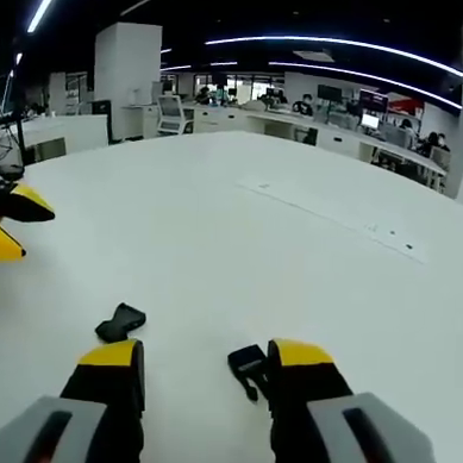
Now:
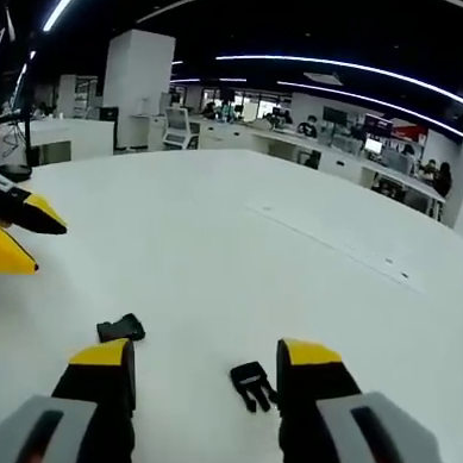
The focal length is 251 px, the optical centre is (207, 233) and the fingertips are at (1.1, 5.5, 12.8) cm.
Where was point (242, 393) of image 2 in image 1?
[241, 380]
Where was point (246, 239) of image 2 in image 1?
[243, 218]
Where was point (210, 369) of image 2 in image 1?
[208, 354]
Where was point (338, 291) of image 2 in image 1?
[340, 265]
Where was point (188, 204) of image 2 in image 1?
[182, 186]
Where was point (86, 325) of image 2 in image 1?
[82, 314]
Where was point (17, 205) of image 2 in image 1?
[4, 196]
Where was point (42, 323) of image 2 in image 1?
[39, 316]
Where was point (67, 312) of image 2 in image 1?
[62, 302]
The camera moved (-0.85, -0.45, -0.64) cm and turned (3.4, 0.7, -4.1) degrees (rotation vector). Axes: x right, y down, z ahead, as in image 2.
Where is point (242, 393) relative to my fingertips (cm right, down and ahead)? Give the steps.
Match in image 1: (241, 380)
Lens distortion: too large to triangulate
Depth ≈ 12.2 cm
Right of the camera ≈ 2.0 cm
Down from the camera ≈ 9.2 cm
Offset = (right, down, depth) - fingertips = (2.0, 9.2, 12.2) - (1.1, 5.5, 12.8) = (0.9, 3.7, -0.6) cm
Is that point where the fingertips would close? no
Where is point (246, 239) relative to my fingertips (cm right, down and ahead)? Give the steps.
Match in image 1: (243, 218)
Lens distortion: small
Without the rotation = (243, 218) rotated by (-3.4, -0.7, 4.1) degrees = (240, 235)
Shift in x = 240 - 246 = -6 px, too small to triangulate
Depth ≈ 29.4 cm
Right of the camera = (x - centre x) · depth / focal length = (246 - 207) · 29.4 / 251 = 4.6 cm
Down from the camera = (y - centre y) · depth / focal length = (239 - 233) · 29.4 / 251 = 0.7 cm
Offset = (right, down, depth) - fingertips = (4.6, 0.7, 29.4) - (1.1, 5.5, 12.8) = (3.5, -4.8, 16.6) cm
Is that point where the fingertips would close? no
